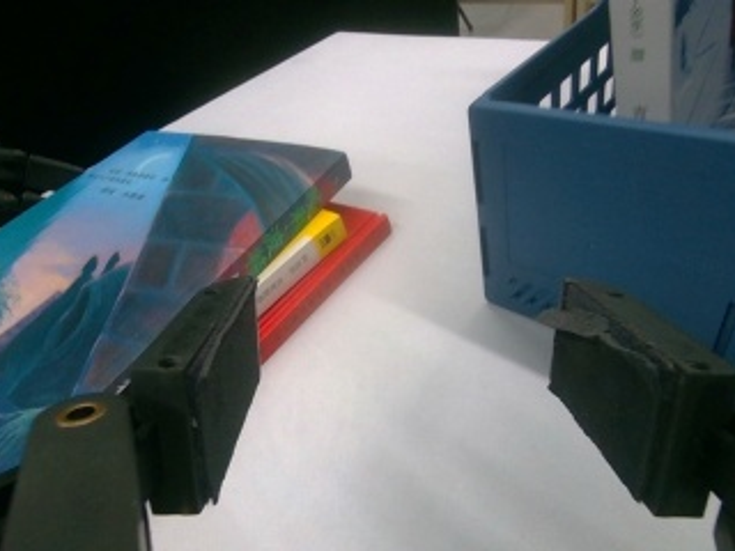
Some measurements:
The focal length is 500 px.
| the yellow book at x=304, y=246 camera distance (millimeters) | 231 |
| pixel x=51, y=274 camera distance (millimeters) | 233 |
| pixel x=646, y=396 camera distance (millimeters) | 71 |
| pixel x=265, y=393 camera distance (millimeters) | 205 |
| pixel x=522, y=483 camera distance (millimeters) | 157 |
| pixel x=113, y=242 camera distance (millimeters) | 244 |
